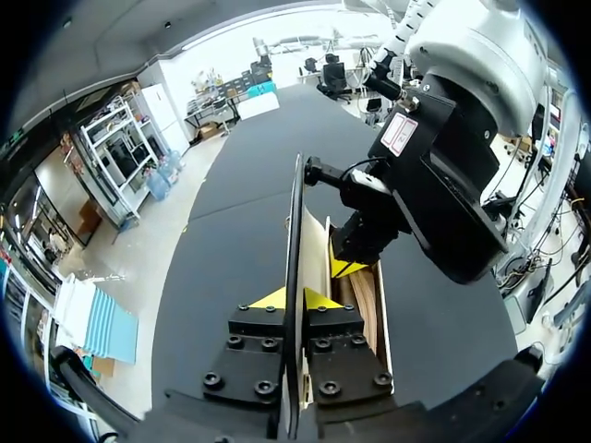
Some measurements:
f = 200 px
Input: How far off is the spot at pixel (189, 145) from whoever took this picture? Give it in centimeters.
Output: 436.8 centimeters
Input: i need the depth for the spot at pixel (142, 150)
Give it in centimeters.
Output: 280.2 centimeters
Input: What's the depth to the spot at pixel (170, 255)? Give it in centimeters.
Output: 170.2 centimeters
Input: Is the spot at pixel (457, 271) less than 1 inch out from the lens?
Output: No
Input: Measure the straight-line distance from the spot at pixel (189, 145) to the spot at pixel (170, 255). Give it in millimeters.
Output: 3845 millimeters
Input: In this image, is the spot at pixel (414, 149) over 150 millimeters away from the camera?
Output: No
